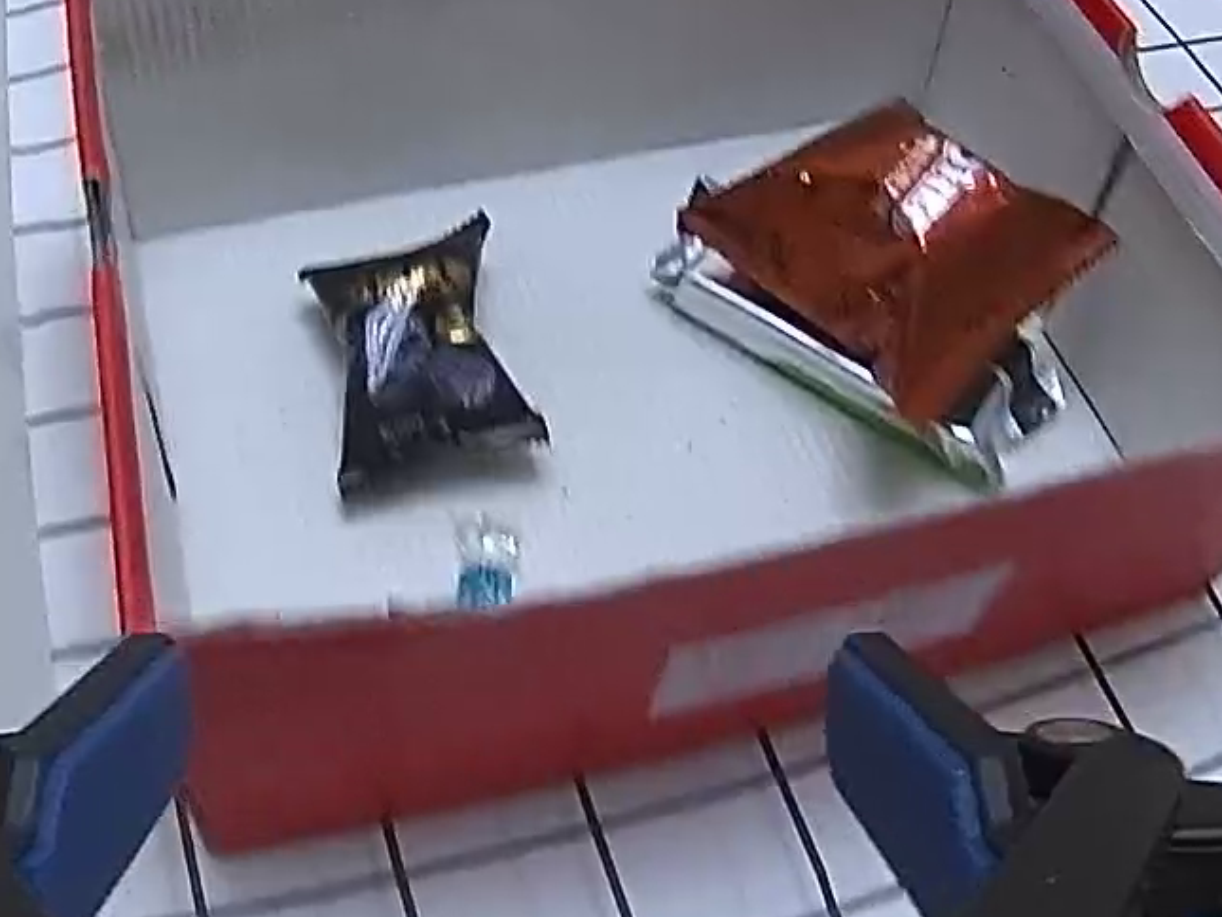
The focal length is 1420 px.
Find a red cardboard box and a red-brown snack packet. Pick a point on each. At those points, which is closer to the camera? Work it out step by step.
Red cardboard box: at (298, 88), depth ≈ 41.4 cm
Red-brown snack packet: at (878, 233), depth ≈ 36.0 cm
Compare the depths: 36.0 < 41.4
Closer: red-brown snack packet
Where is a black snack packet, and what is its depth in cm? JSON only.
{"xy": [425, 379], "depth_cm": 37.3}
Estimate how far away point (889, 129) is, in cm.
37.2
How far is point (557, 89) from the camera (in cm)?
44.0
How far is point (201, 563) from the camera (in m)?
0.365
